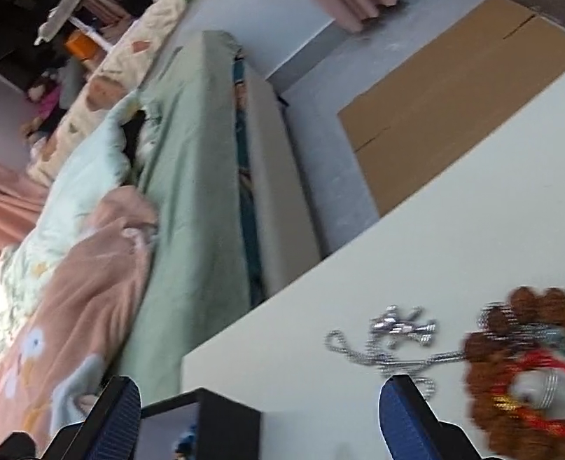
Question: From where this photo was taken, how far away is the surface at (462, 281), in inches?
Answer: 9.5 inches.

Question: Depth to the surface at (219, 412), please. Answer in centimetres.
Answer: 26.8 centimetres.

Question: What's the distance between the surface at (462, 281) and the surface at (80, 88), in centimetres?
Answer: 231.3 centimetres.

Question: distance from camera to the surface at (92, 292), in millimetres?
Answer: 585 millimetres.

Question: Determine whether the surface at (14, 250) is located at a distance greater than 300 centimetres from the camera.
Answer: No.

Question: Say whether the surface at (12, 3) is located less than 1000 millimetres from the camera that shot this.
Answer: No.

